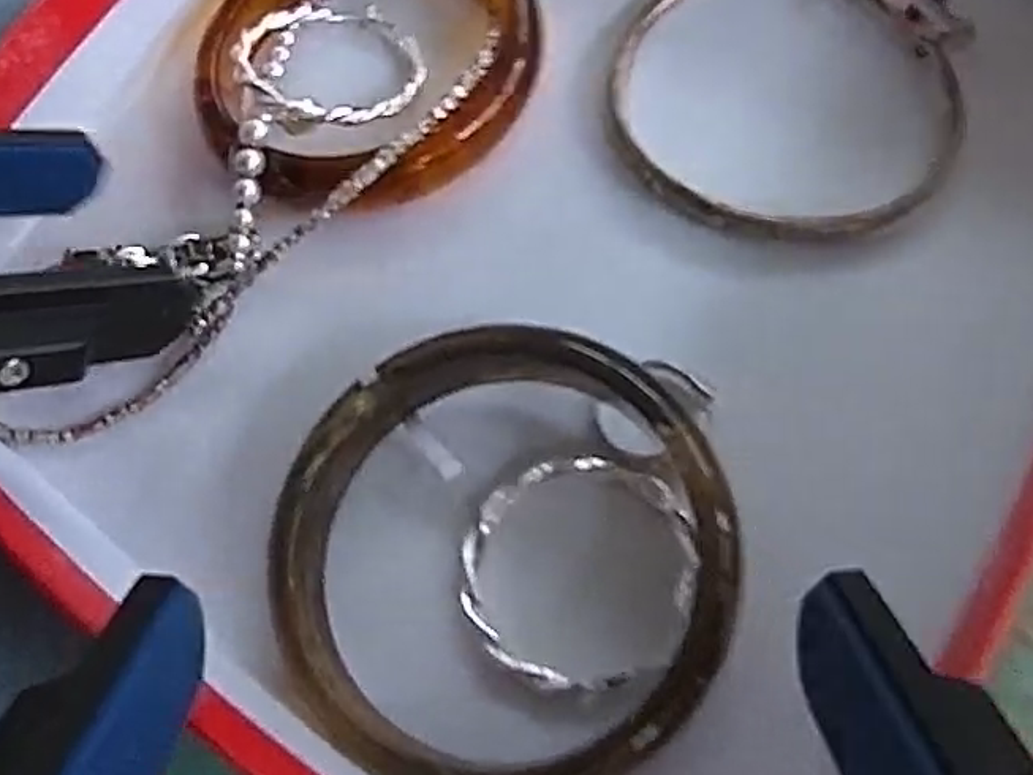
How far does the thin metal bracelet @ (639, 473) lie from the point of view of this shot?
155 mm
